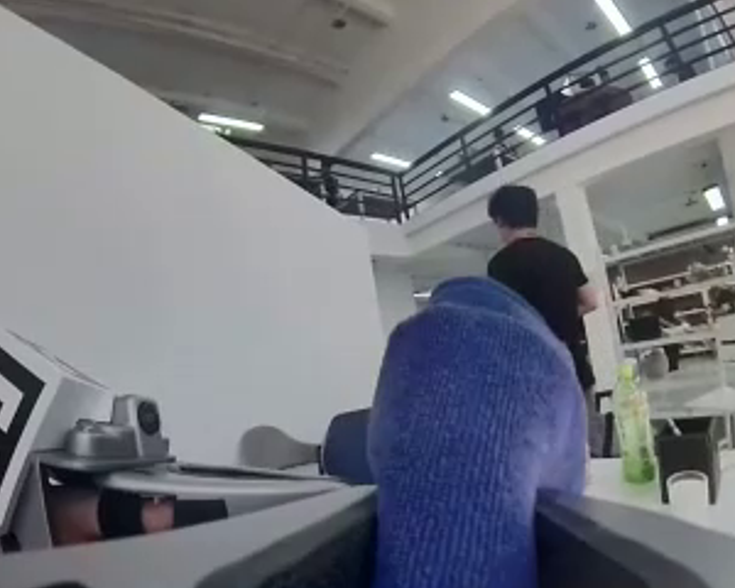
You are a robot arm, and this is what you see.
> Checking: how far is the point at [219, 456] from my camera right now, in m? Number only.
1.87
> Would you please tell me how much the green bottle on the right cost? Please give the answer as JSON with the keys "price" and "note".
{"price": null, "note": "I'm sorry, but the price of the bottle can't be told from the photo."}
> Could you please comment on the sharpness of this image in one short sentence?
The image is rather soft, with fine details looking blurry.
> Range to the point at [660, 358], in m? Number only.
2.72
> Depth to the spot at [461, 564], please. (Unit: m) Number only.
0.07
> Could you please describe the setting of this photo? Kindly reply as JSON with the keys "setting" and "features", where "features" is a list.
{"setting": "a large indoor space with an upper level", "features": ["white walls", "dark railings along the upper level", "shelves on the right"]}
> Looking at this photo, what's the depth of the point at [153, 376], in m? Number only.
1.78
